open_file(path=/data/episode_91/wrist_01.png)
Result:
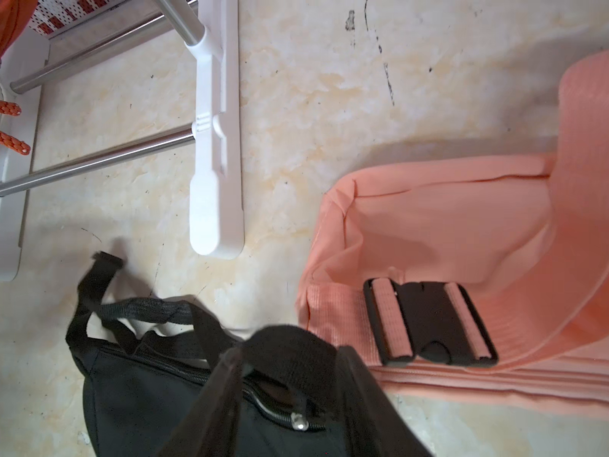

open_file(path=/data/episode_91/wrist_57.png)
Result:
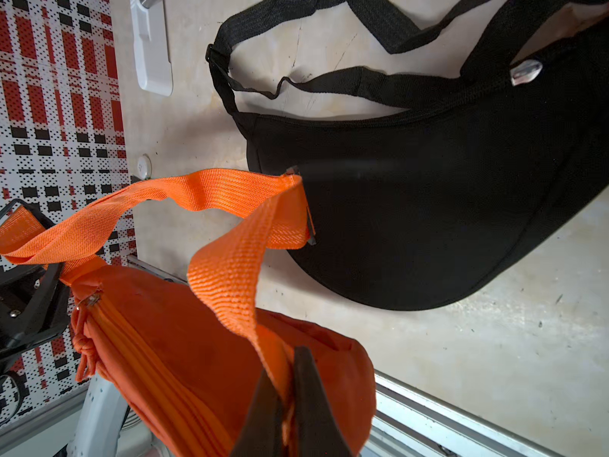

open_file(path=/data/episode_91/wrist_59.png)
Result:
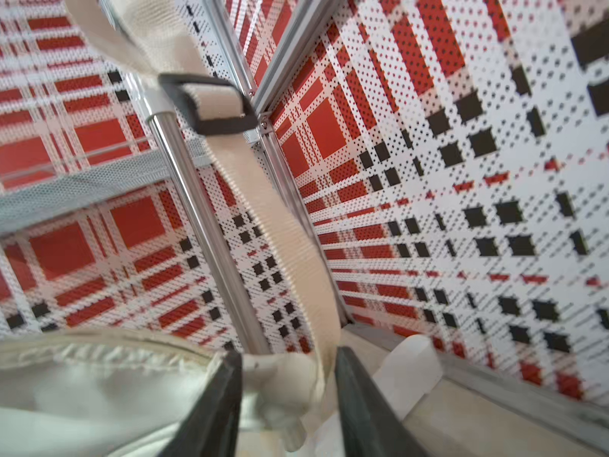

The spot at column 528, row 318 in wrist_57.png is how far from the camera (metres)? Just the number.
0.204
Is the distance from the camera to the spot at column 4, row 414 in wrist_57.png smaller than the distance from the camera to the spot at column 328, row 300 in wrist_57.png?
No.
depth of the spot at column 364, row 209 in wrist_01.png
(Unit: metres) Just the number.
0.205
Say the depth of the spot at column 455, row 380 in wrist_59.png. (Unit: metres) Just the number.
0.322
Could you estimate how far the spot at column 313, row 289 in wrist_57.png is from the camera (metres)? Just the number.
0.314
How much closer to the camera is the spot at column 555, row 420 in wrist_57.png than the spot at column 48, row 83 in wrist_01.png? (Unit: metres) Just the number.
0.196
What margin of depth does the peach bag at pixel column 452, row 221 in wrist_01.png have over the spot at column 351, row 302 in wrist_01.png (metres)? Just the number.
0.042
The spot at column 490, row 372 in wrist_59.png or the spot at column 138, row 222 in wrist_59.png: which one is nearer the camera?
spot at column 490, row 372 in wrist_59.png
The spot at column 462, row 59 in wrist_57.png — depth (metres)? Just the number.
0.199
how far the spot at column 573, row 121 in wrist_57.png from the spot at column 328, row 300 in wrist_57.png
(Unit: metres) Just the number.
0.236
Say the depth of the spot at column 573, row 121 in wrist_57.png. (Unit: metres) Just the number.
0.148
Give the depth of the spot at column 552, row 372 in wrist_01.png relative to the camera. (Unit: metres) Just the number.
0.164
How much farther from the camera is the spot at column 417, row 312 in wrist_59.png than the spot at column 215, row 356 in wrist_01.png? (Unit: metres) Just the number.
0.200
